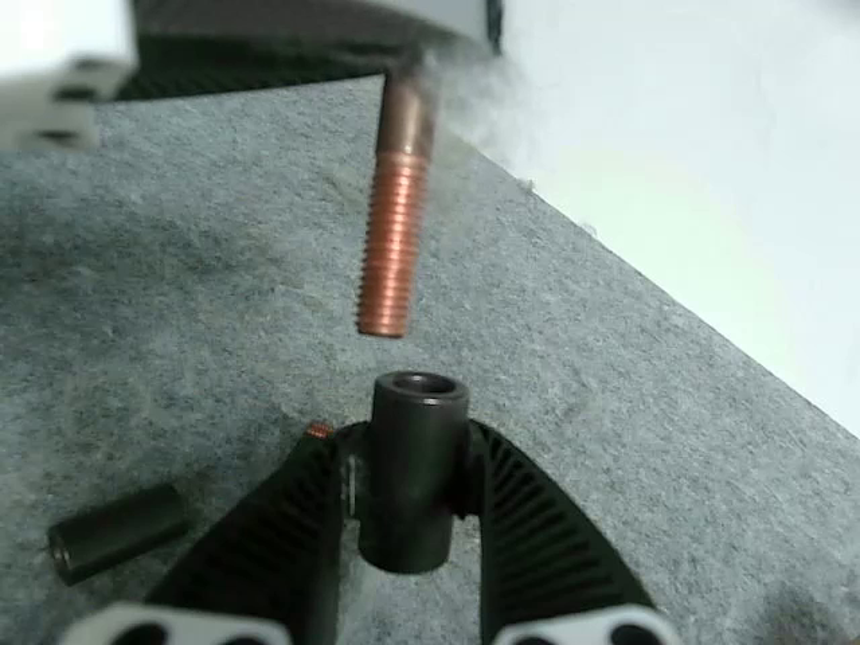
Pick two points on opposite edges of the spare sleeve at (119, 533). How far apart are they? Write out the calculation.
True size ≈ 1.9 cm
Opposite edges: (107, 504), (131, 559)
Size in pixels = √((131 − 107)² + (559 − 504)²) = 60 px
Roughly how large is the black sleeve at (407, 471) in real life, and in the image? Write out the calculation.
True size ≈ 4.1 cm
Opposite edges: (390, 572), (425, 372)
Size in pixels = √((425 − 390)² + (572 − 372)²) = 203 px
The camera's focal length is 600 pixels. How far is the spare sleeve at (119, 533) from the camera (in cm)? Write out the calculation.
Distance = focal length × true size ÷ size in pixels = 600 × 1.9 ÷ 60 = 19.0 cm
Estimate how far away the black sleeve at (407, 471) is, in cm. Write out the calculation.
Distance = focal length × true size ÷ size in pixels = 600 × 4.1 ÷ 203 = 12.1 cm
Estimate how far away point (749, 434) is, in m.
0.38
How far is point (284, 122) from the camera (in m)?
0.42
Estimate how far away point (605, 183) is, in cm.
47.7
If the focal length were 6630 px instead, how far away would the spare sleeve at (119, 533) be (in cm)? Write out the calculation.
Distance = focal length × true size ÷ size in pixels = 6630 × 1.9 ÷ 60 = 209.9 cm
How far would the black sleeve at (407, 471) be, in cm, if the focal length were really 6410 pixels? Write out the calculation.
Distance = focal length × true size ÷ size in pixels = 6410 × 4.1 ÷ 203 = 129.5 cm
